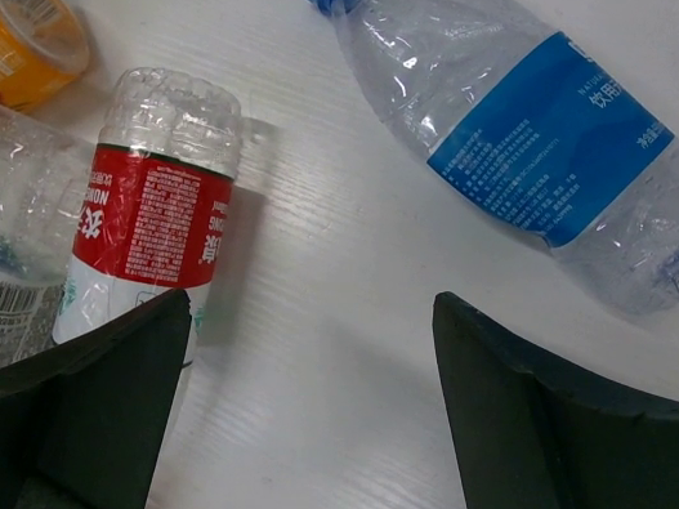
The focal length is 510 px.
- camera-nearest of the red-label bottle at (156, 222) and pixel (255, 280): the red-label bottle at (156, 222)
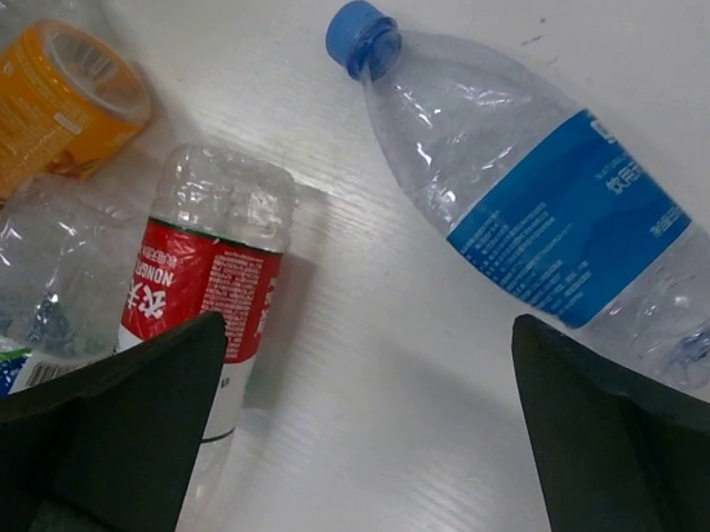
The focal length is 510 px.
- camera-nearest of the blue-cap bottle at (554, 199) and pixel (435, 274): the blue-cap bottle at (554, 199)
